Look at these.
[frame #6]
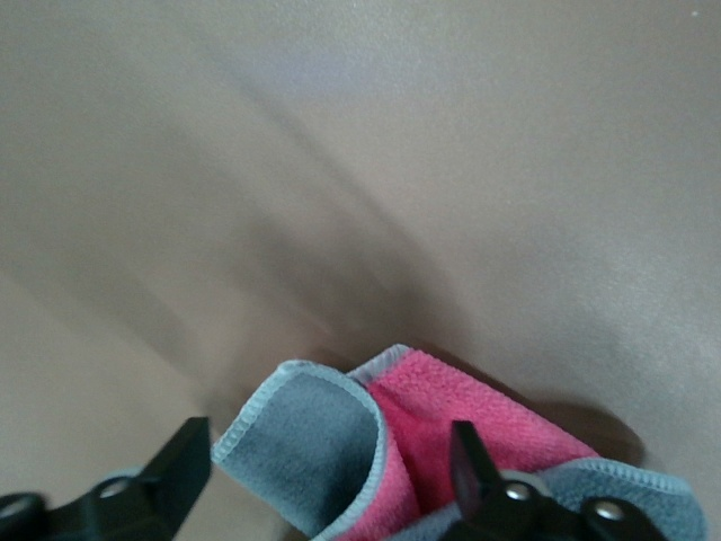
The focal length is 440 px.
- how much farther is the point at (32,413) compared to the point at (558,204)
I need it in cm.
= 4.7
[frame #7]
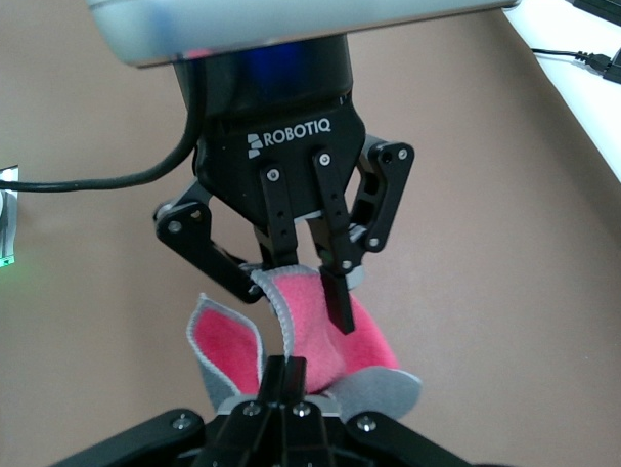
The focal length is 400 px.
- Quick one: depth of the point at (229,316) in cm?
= 19.9
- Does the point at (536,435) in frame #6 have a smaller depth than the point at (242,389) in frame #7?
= Yes
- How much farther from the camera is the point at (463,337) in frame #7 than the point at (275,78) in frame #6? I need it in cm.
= 36.3
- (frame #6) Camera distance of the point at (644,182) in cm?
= 14.4
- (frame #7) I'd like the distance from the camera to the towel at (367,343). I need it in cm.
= 20.4
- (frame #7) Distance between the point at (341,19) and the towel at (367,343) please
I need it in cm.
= 15.0
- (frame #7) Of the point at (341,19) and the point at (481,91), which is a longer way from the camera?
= point at (481,91)
